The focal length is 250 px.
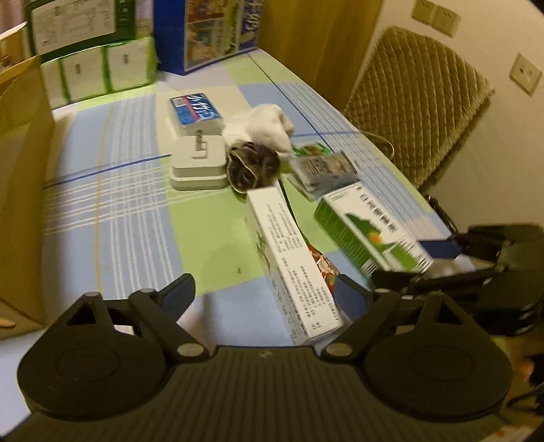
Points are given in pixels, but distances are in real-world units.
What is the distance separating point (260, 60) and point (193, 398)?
62.6 cm

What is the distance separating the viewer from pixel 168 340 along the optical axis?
6.3cm

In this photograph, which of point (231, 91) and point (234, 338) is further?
point (231, 91)

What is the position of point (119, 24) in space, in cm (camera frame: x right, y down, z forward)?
(-23.4, -30.6, 26.9)

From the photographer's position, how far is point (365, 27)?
67.4 cm

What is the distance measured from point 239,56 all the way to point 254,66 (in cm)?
7.1

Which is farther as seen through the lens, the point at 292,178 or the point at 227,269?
the point at 292,178

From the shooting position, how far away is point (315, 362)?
0.182 feet

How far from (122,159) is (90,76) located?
0.223 m

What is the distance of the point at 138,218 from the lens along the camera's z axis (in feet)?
0.713

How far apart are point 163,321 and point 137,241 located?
5.99 inches

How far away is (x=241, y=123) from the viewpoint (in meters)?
0.284

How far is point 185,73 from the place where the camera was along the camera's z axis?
41.5 centimetres

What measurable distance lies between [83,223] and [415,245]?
1.040ft

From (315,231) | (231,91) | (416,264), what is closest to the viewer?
(416,264)

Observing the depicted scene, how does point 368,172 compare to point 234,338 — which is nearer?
point 234,338

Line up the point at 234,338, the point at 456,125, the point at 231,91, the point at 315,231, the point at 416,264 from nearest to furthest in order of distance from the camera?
the point at 234,338
the point at 416,264
the point at 315,231
the point at 231,91
the point at 456,125

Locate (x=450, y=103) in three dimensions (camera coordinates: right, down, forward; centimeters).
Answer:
(51.0, -30.7, 50.6)

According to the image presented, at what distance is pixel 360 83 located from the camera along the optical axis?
2.512ft

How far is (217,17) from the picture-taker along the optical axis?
1.272 feet

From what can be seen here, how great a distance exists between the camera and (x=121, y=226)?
0.208 meters

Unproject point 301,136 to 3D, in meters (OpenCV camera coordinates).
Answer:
(0.050, -0.109, 0.338)

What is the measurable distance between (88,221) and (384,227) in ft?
0.921
